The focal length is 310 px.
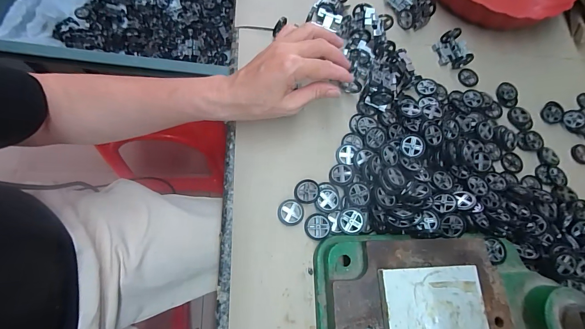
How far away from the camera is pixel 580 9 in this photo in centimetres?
46.7

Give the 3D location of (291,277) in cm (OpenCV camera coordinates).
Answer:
(-0.1, 11.5, 31.1)

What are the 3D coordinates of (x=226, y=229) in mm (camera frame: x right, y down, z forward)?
(-69, 68, 318)

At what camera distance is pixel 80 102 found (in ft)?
1.004

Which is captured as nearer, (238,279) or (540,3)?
(238,279)

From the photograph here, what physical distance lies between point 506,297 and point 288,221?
0.222 m

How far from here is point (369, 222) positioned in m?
0.335

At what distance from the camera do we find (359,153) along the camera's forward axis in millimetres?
355

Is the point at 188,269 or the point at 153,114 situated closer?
the point at 153,114

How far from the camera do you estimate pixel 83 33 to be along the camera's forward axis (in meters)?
0.590

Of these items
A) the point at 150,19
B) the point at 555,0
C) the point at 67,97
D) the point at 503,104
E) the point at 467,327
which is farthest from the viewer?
the point at 150,19

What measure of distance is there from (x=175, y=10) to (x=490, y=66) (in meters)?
0.611

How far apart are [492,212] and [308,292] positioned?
0.224 m

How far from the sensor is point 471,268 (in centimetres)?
28.7

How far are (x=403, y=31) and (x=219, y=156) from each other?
1.504ft

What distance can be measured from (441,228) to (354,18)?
0.959 feet

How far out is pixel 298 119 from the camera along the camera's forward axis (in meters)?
0.368

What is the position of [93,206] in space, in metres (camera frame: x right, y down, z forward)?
(-0.269, 0.057, 0.414)

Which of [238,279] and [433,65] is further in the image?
[433,65]

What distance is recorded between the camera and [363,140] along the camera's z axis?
1.202 ft

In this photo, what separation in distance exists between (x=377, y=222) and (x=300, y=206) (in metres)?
0.086

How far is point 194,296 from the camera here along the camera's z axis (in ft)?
1.624

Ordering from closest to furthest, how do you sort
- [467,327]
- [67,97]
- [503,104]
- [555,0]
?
[467,327], [67,97], [503,104], [555,0]
